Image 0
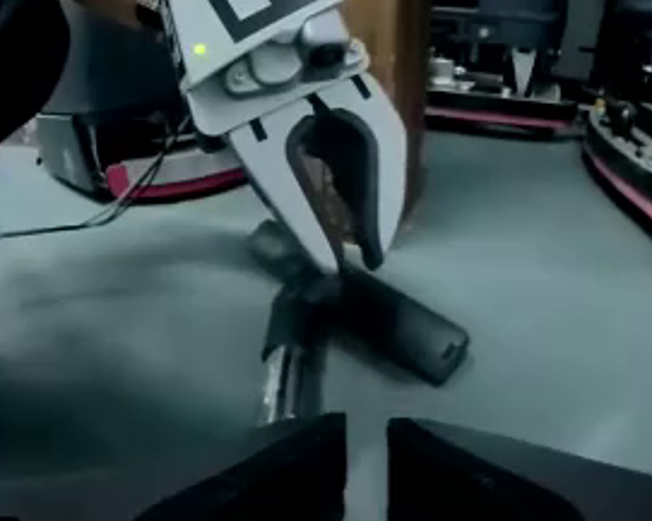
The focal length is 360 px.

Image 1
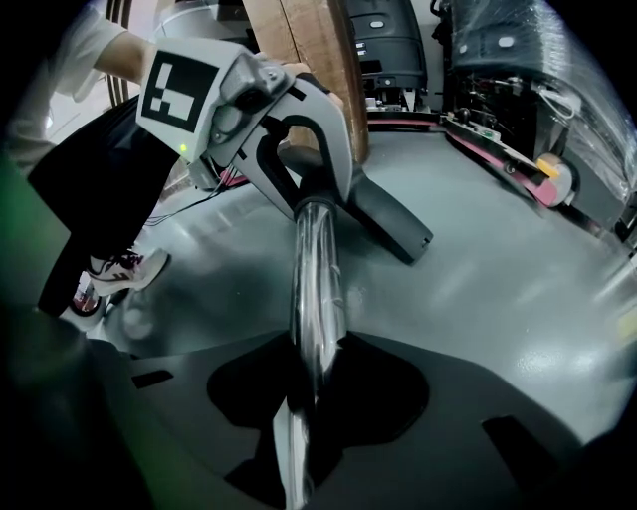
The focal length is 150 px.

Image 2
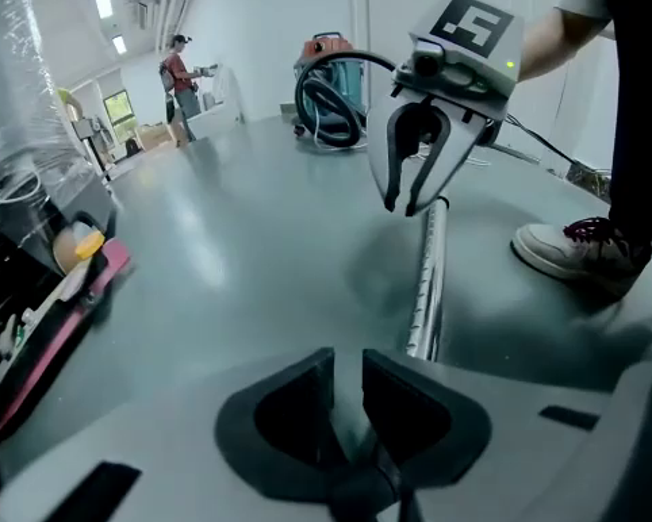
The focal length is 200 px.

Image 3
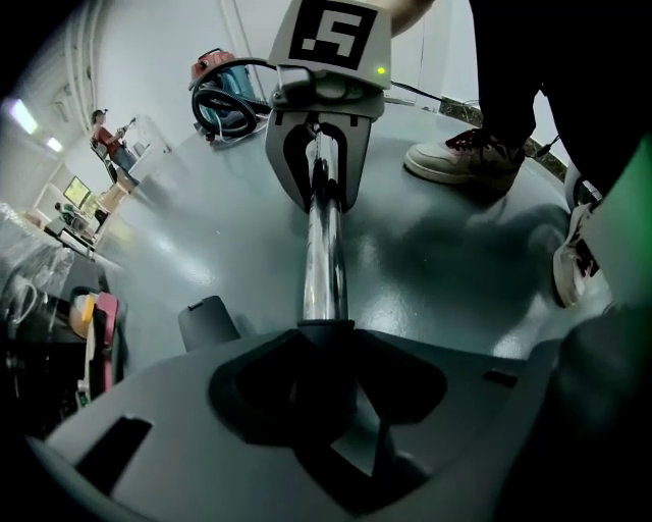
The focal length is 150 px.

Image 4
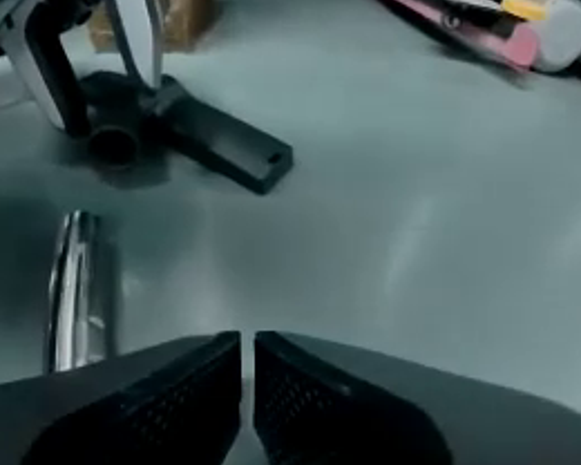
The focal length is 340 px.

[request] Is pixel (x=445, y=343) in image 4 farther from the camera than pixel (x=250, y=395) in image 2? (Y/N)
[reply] Y
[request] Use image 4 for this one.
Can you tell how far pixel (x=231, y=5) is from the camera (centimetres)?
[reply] Roughly 55.6 cm
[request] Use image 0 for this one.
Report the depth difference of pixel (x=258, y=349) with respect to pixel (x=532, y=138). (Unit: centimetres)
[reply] Roughly -49.9 cm
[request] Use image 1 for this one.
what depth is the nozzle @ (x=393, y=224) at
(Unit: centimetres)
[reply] Roughly 15.2 cm
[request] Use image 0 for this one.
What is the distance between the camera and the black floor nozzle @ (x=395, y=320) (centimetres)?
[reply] Roughly 28.4 cm
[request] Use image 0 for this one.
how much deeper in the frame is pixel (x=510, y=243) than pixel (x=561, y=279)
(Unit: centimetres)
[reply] Roughly 6.6 cm
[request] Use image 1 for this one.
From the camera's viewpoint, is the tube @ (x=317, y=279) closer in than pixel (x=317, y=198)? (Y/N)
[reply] Y
